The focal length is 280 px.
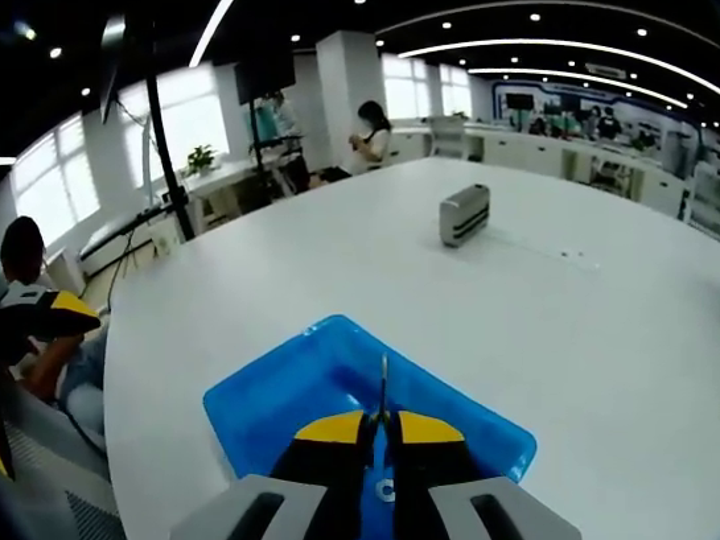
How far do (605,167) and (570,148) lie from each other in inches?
66.62

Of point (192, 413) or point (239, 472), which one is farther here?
point (192, 413)

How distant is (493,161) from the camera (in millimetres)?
2266

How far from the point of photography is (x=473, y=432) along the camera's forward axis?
0.126 metres

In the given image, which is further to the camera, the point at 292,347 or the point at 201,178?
the point at 201,178

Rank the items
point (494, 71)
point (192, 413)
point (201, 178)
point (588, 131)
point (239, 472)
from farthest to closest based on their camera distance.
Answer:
1. point (494, 71)
2. point (588, 131)
3. point (201, 178)
4. point (192, 413)
5. point (239, 472)

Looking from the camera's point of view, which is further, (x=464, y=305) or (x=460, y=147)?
(x=460, y=147)

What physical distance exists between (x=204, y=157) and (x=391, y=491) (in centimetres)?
324.6

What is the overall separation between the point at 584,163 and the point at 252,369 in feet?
13.296

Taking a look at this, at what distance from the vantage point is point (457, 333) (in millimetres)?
244

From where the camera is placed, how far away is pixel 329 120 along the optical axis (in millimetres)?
3844

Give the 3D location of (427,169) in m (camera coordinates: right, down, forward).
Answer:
(0.223, -0.340, 0.880)

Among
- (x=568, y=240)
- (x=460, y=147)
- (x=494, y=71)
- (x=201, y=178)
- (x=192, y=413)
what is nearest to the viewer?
(x=192, y=413)

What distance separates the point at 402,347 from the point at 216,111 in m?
4.531

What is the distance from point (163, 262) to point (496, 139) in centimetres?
263.6

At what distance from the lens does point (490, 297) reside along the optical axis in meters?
0.280

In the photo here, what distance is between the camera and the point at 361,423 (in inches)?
3.55

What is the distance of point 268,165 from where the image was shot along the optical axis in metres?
1.913

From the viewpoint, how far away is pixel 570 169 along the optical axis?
2.046m

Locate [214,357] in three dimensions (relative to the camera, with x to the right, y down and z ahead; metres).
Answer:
(-0.154, 0.090, 0.255)

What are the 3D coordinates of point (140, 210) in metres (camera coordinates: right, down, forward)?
(-0.539, -0.148, 0.518)

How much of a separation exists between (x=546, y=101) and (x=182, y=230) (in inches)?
258.09

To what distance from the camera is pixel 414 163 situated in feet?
3.306
